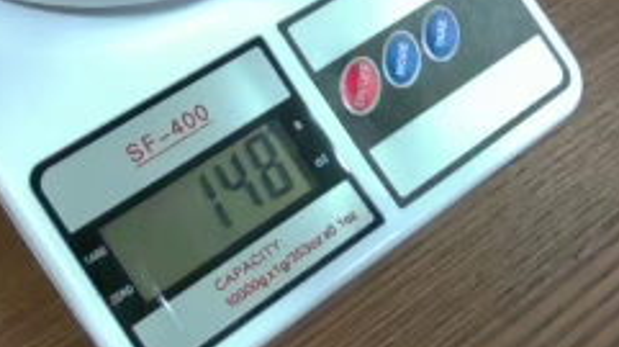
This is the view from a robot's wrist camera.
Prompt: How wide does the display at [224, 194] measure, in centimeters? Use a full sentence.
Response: The display at [224, 194] measures 2.0 centimeters across.

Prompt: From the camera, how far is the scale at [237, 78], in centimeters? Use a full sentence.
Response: From the lens, the scale at [237, 78] is about 20.5 centimeters away.

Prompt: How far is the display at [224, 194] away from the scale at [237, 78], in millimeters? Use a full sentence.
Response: The distance from the display at [224, 194] to the scale at [237, 78] is 29 millimeters.

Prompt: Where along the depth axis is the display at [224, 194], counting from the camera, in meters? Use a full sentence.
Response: Relative to the camera, the display at [224, 194] sits at a depth of 0.198 meters.

